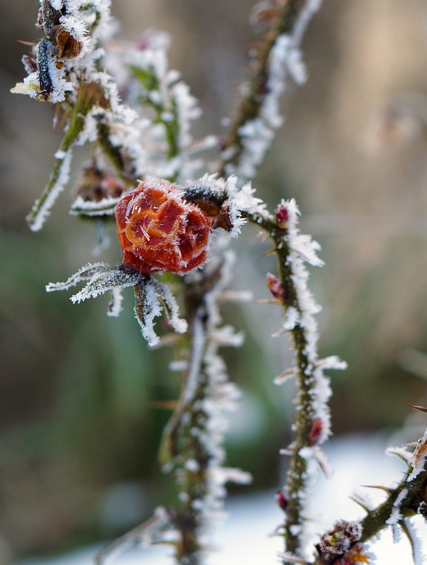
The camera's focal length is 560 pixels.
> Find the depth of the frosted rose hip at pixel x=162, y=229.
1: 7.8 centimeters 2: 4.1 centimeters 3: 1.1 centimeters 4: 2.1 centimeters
1
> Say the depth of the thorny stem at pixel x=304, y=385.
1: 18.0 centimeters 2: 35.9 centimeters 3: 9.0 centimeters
3
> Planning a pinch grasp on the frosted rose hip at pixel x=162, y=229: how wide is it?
1.5 centimeters
